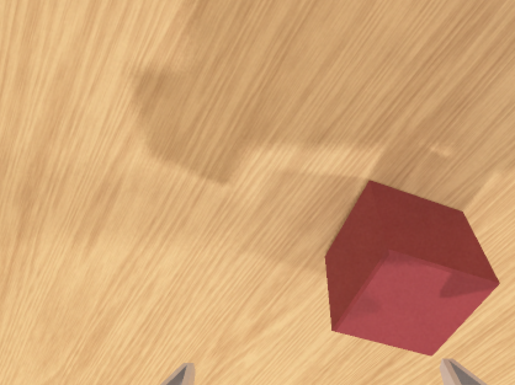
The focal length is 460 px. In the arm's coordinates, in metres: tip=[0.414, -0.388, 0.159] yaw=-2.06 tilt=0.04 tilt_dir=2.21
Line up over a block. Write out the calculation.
Block: pixel (404, 271)
Spot straight below the gripper: (310, 233)
Offset right in the image: about 0.029 m
Offset up in the image: about 0.019 m, after correcting for the viewing angle (in raw pixels, the point is below the landing spot)
Image right, in the arm's axes = (cos(yaw), sin(yaw)) = (cos(-2.06), sin(-2.06)) = (-0.470, -0.883)
Image up, in the arm's axes = (-sin(yaw), cos(yaw)) = (0.883, -0.470)
Move = offset right * image right + offset up * image up = 0.029 * (-0.470, -0.883) + 0.019 * (0.883, -0.470) = (0.003, -0.035) m
Goal = tip + move = (0.414, -0.388) + (0.003, -0.035) = (0.417, -0.423) m
Distance to move = sqrt(0.003^2 + (-0.035)^2) = 0.035 m
Lined up to begin with (within 0.02 m)? 0.035 >= 0.02, so no
